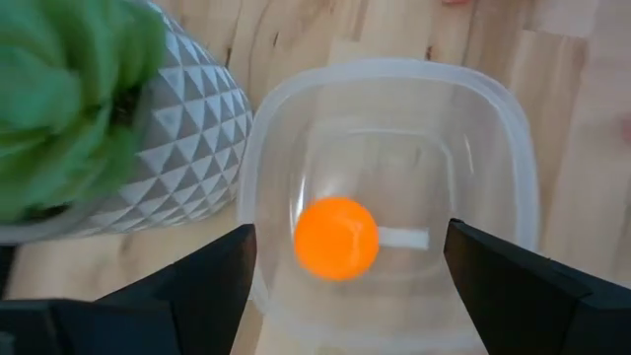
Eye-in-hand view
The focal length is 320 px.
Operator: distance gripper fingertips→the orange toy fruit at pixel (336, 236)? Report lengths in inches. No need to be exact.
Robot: 3 inches.
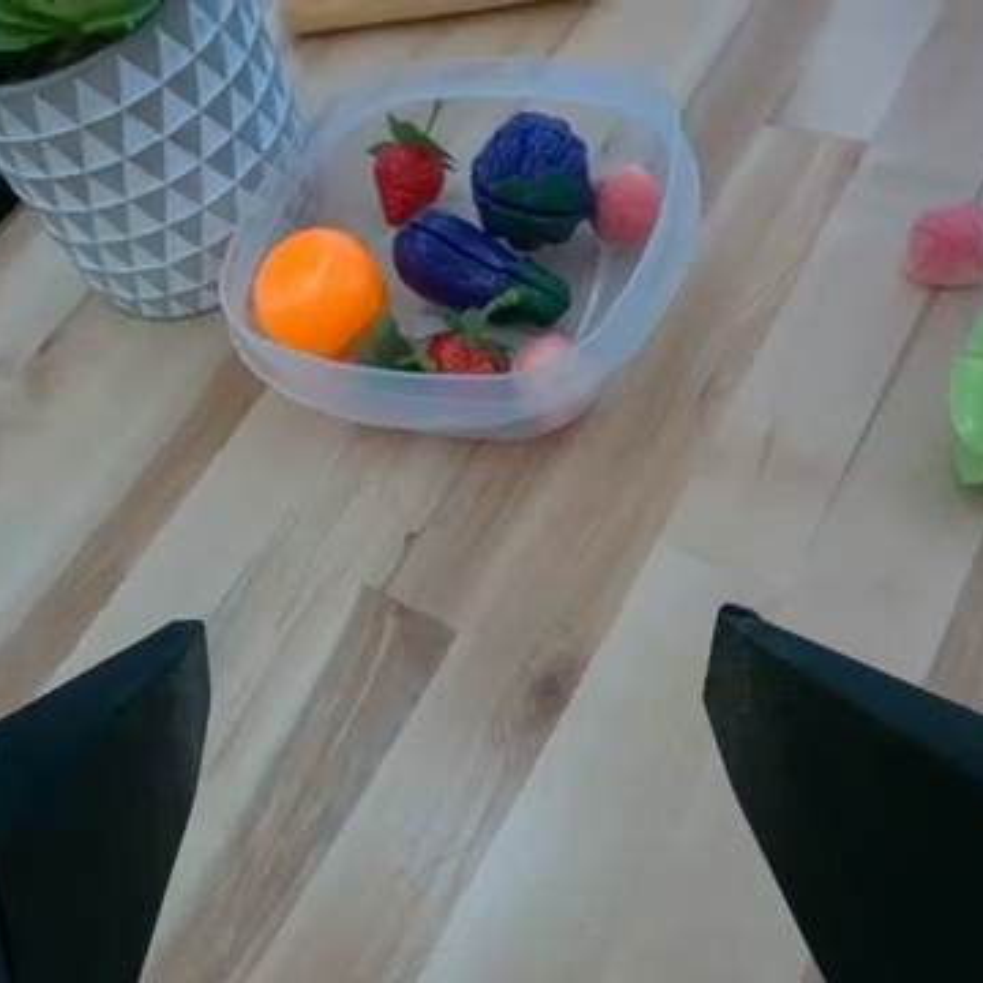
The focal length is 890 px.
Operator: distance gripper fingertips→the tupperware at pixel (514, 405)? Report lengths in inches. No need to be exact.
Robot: 8 inches.
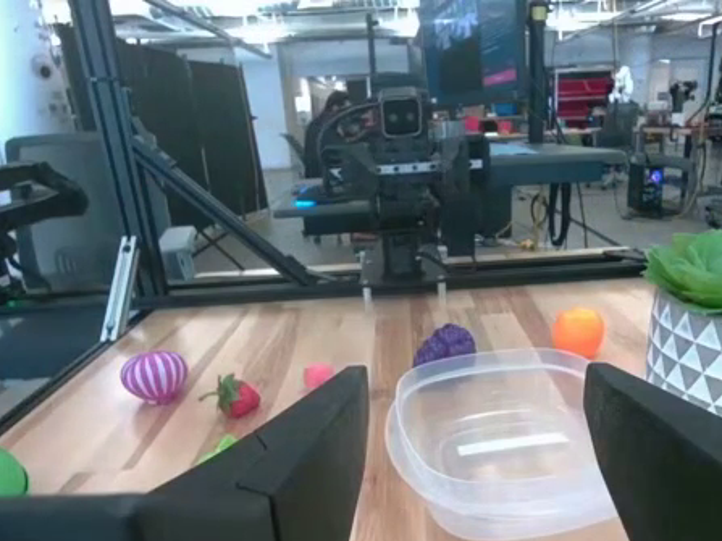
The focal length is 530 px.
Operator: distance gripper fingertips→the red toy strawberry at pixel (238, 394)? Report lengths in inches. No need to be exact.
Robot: 16 inches.
